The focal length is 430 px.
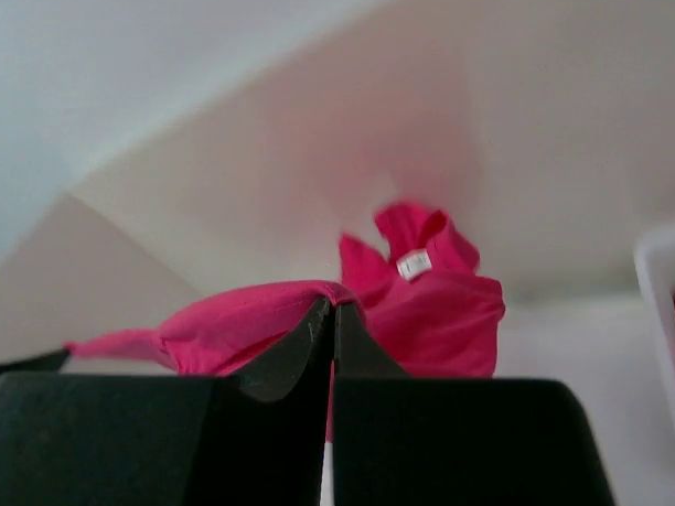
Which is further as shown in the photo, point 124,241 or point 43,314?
point 124,241

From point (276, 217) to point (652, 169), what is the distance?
1.718 ft

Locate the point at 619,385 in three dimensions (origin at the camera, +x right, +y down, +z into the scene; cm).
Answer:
(38.4, 18.1, 57.4)

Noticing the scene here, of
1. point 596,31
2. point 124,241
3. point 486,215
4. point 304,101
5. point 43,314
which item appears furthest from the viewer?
point 124,241

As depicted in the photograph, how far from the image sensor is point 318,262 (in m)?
0.800

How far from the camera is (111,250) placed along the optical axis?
901 millimetres

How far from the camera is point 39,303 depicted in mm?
780

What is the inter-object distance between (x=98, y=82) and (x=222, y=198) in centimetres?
23.7

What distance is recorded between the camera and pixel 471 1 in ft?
1.285

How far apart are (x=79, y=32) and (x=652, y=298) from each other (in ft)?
2.642

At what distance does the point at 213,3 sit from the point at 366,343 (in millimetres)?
528

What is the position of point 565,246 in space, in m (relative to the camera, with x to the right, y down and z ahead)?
(0.338, -0.010, 0.627)

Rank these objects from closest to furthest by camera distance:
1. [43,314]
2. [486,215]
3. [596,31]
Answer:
[596,31] < [486,215] < [43,314]

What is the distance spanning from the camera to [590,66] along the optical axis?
409 mm

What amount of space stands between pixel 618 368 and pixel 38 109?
956mm

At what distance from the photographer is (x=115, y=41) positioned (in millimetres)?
563

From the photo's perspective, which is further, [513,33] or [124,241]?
[124,241]

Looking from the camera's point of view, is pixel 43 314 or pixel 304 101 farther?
pixel 43 314

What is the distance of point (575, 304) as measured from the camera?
67.9 centimetres

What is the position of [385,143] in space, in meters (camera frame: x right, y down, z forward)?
(0.061, -0.138, 0.543)

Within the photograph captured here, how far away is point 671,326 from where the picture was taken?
0.507 m

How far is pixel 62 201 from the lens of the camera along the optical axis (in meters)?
0.840

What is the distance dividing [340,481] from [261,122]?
0.571 meters
